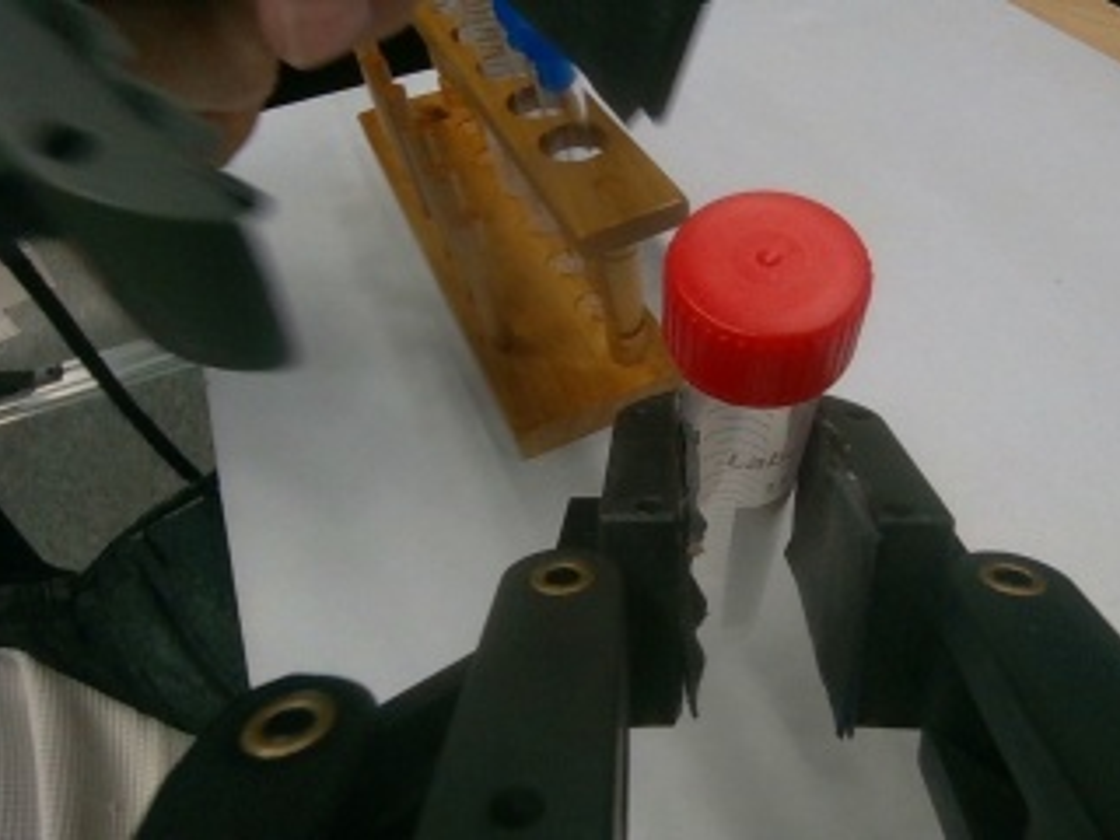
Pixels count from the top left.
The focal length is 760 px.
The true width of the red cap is 16 mm.
